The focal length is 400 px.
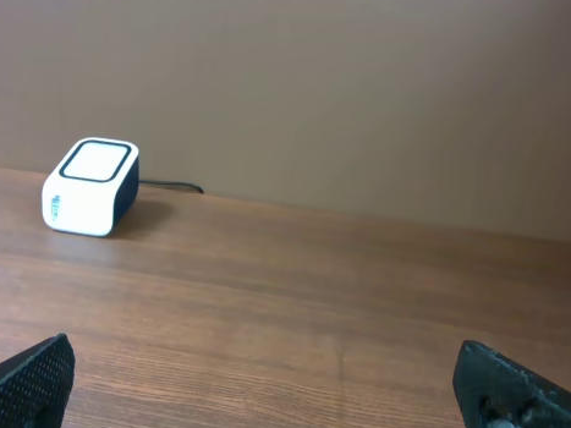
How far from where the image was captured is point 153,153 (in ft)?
2.005

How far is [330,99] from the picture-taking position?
56.7 cm

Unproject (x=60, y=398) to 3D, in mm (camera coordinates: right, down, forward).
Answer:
(-51, 42, 87)

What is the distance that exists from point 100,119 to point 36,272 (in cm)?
28.2

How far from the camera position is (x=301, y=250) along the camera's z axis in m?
0.514

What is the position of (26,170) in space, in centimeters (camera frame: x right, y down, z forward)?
(-42.3, -7.1, 62.1)

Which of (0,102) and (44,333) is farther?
(0,102)

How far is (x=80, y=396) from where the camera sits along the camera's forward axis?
0.279m

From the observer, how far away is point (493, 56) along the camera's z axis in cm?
53.7

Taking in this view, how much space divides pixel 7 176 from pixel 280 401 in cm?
55.8

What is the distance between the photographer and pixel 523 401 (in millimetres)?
73

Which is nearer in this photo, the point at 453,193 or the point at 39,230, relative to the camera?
the point at 39,230

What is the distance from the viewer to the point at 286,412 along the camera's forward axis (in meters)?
0.294

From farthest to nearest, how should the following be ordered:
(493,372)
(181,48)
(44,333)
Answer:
1. (181,48)
2. (44,333)
3. (493,372)

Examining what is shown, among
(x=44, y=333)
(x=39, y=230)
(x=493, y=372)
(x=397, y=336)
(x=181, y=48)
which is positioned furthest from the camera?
(x=181, y=48)

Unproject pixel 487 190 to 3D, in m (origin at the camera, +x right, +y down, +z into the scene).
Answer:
(0.307, -0.036, 0.619)

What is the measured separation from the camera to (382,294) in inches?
17.74

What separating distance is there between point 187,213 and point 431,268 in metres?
0.337

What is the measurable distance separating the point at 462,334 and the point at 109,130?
54.8 cm

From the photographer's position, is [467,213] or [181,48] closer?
[181,48]

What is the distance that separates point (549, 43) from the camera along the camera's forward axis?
528 millimetres

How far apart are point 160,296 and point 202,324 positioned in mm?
58

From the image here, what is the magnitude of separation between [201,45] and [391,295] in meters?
0.410
